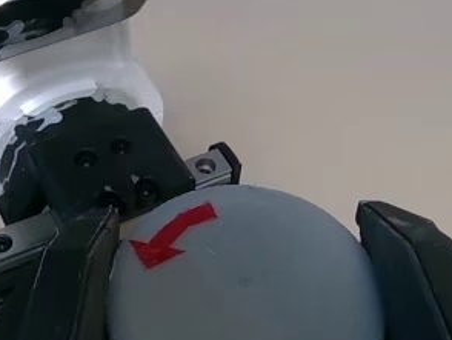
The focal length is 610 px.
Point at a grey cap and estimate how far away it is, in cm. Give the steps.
Pixel: (246, 300)
Edge pixels: (109, 331), (383, 331)
Size in the image = 383 − 109 = 274 px
Real size ≈ 4.7 cm
Distance = focal length × real size ÷ size in the image = 610 × 4.7 ÷ 274 = 10.5 cm
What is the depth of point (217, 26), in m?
0.574
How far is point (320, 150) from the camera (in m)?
0.446
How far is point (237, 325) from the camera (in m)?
0.109
